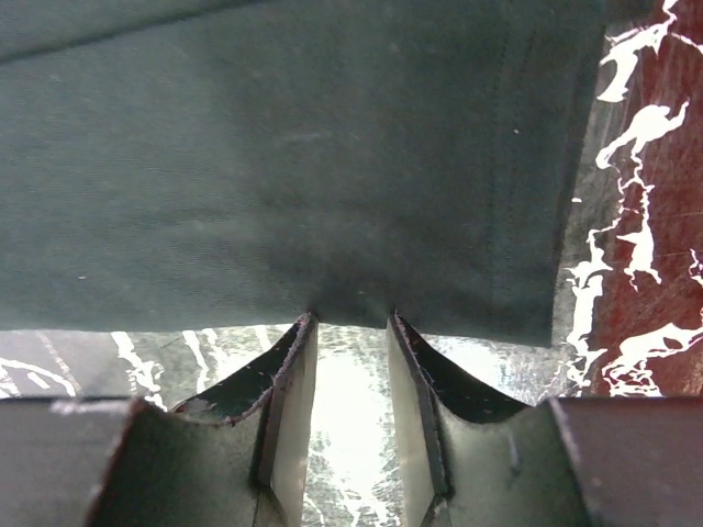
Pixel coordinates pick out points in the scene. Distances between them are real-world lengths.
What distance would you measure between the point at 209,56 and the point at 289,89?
0.025 m

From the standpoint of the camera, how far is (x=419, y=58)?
0.380 ft

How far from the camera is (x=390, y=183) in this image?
0.135 m

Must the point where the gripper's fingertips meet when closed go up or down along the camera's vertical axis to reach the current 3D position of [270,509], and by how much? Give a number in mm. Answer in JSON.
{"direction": "down", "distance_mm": 21}

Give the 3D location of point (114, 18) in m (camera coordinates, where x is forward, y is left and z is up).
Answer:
(0.123, 0.070, 0.072)

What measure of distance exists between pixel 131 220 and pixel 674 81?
0.571 ft

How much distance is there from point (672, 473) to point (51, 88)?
176mm

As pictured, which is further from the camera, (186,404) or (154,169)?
(154,169)

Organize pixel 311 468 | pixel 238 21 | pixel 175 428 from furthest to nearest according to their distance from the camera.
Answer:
1. pixel 311 468
2. pixel 238 21
3. pixel 175 428

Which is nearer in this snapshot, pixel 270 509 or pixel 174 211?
pixel 270 509

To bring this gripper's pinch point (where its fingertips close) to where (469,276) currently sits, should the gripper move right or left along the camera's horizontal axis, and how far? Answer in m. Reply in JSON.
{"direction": "right", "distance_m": 0.040}

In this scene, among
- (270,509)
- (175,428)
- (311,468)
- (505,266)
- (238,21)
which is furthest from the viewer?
(311,468)

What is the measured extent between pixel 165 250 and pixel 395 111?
0.321ft

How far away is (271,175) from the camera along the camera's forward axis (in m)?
0.140

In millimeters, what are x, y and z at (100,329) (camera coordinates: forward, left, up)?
(181, 109, -26)

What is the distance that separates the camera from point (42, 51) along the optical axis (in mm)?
131

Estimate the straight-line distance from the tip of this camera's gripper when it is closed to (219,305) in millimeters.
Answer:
55

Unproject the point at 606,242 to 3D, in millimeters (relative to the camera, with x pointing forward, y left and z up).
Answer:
(134, -79, 8)

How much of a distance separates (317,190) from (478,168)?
51mm

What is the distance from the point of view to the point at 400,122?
0.411 feet

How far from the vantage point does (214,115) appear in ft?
0.436

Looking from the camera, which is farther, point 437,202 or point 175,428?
point 437,202

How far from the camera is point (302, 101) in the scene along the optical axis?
127 mm

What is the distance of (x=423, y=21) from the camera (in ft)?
0.365

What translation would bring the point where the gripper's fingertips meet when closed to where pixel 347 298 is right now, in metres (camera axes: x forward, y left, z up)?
(0.010, 0.001, 0.008)

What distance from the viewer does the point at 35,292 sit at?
0.175 m

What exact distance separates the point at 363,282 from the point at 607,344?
91mm
